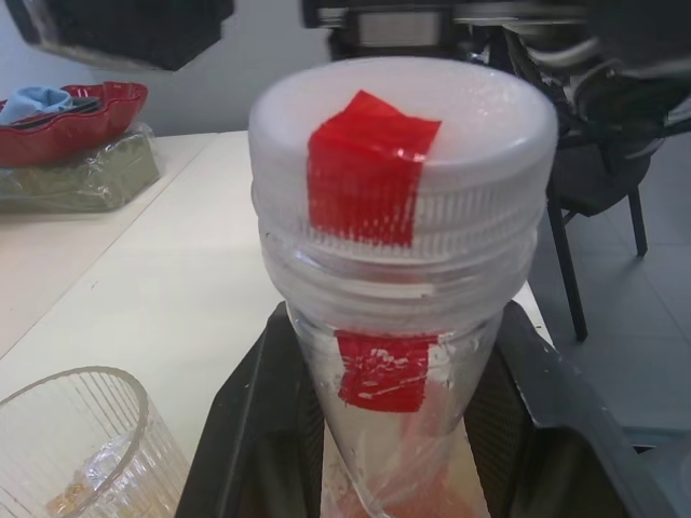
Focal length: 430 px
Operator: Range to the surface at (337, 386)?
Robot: I'd say 6.1 cm.
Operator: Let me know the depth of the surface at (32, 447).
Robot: The camera is 16.2 cm from the surface at (32, 447).
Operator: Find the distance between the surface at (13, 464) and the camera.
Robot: Looks like 15.6 cm.
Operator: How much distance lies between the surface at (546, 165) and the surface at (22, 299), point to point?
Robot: Close to 44.8 cm.
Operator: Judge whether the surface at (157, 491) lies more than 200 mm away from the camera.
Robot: No.
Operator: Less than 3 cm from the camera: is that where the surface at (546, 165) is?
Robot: No.
